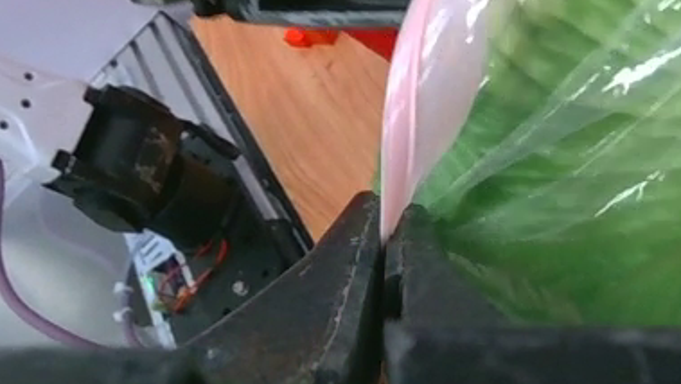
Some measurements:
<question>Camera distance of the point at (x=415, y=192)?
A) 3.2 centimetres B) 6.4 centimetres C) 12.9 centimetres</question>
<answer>C</answer>
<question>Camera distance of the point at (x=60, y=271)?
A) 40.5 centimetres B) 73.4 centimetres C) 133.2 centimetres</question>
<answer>B</answer>
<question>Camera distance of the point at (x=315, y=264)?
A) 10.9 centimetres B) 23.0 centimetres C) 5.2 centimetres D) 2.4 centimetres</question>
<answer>A</answer>
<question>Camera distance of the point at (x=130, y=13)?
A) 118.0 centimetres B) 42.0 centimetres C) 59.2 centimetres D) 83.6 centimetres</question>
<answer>D</answer>
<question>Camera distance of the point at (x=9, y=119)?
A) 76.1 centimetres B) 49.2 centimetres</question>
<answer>B</answer>
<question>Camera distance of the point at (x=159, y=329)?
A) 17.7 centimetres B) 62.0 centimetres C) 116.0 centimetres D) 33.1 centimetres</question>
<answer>B</answer>
